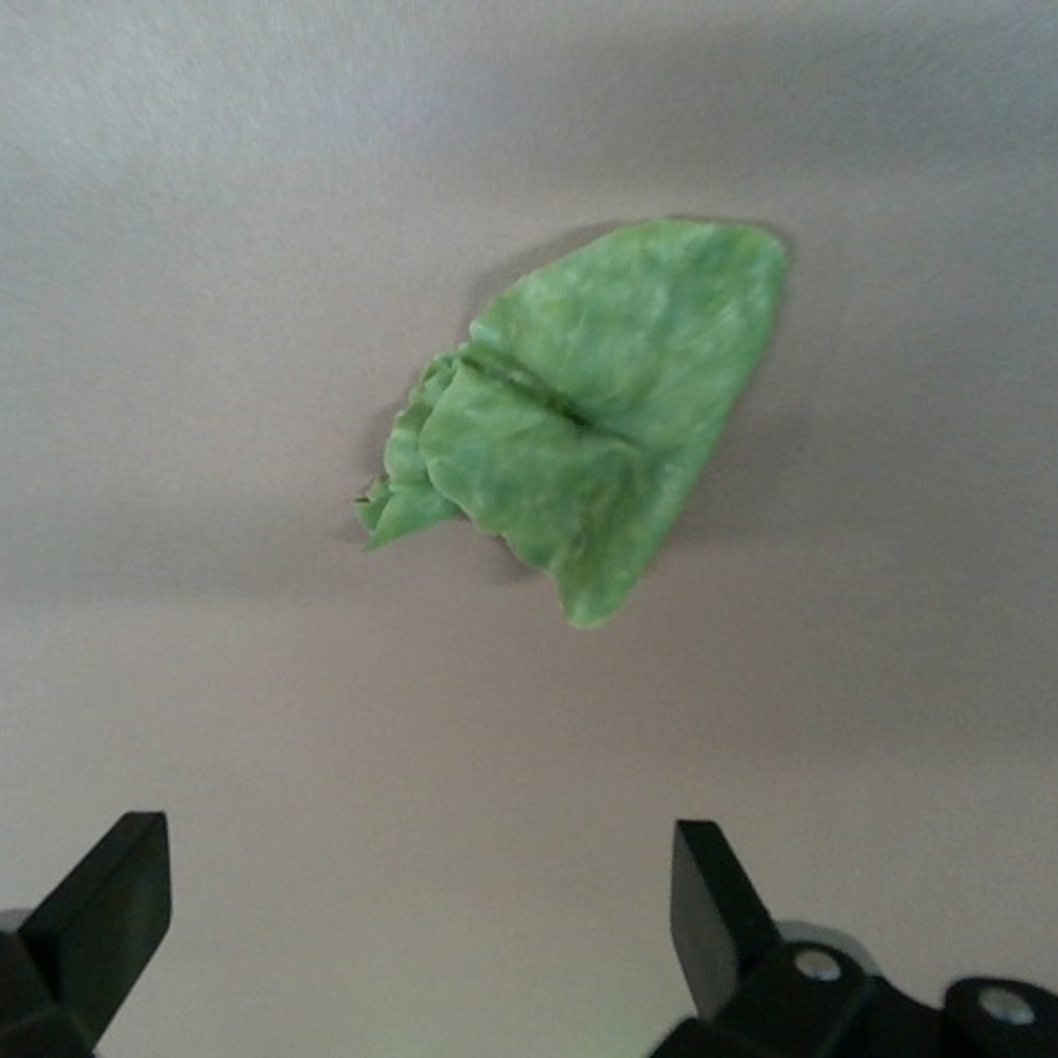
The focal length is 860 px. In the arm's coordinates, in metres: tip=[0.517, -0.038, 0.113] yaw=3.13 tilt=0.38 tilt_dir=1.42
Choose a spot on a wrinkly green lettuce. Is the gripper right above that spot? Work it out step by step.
Wrinkly green lettuce: pixel (565, 430)
Spot straight below the gripper: (465, 552)
Error right in the image: about 0.030 m
Error up in the image: about 0.048 m
Image right, in the arm's axes = (cos(yaw), sin(yaw)) = (cos(3.13), sin(3.13)) = (-1.000, 0.012)
Image up, in the arm's axes = (-sin(yaw), cos(yaw)) = (-0.012, -1.000)
Move = error right * image right + error up * image up = 0.030 * (-1.000, 0.012) + 0.048 * (-0.012, -1.000) = (-0.031, -0.048) m
Target = tip + move = (0.517, -0.038) + (-0.031, -0.048) = (0.486, -0.086) m
Distance to move = sqrt((-0.031)^2 + (-0.048)^2) = 0.057 m
Lined up (within 0.02 m)? 0.057 >= 0.02, so no
